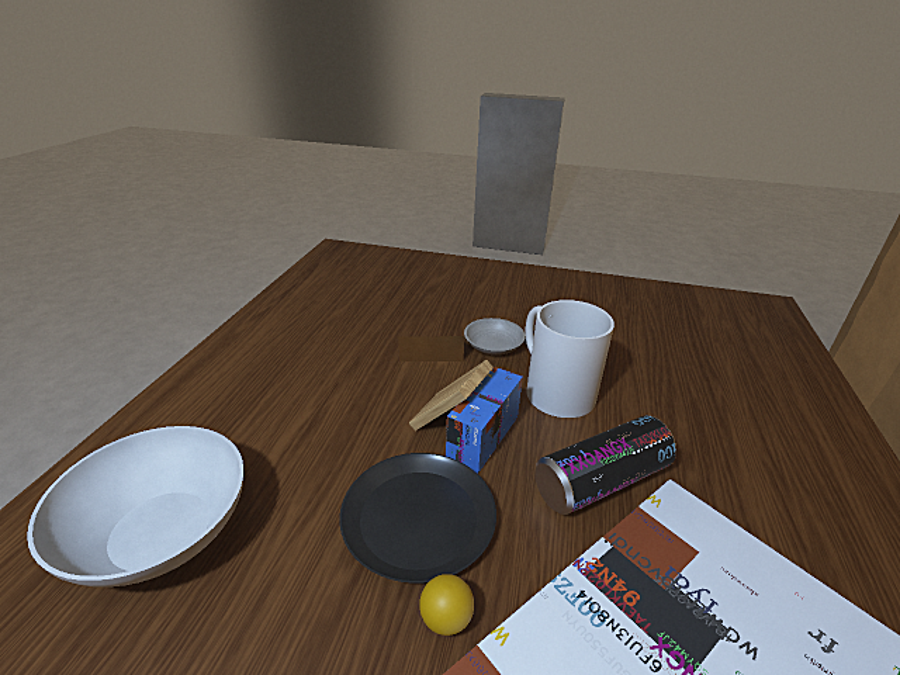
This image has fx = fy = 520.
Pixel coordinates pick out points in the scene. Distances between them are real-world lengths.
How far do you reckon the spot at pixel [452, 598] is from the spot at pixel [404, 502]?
~12cm

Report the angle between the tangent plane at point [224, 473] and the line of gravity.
~37°

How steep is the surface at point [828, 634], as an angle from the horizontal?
~0°

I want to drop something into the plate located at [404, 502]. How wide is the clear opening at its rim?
~13cm

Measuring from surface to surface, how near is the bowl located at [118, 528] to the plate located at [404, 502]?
~8cm

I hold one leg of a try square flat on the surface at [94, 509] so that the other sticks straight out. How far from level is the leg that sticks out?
~44°

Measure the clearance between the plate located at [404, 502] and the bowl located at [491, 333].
~18cm

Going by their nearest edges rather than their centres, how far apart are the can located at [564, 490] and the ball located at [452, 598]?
~11cm

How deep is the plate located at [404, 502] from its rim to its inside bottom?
~1cm

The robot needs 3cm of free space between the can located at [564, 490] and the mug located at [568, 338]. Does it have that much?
yes

